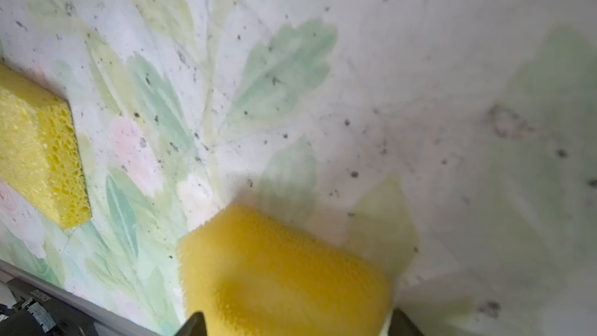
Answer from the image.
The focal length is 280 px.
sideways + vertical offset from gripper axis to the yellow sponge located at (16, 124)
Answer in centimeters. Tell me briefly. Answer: The gripper should go 15.2 centimeters left and 3.8 centimeters up.
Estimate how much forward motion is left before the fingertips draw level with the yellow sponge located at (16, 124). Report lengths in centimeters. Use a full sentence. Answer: The fingertips would come level with the yellow sponge located at (16, 124) after a forward move of 8.7 centimeters.
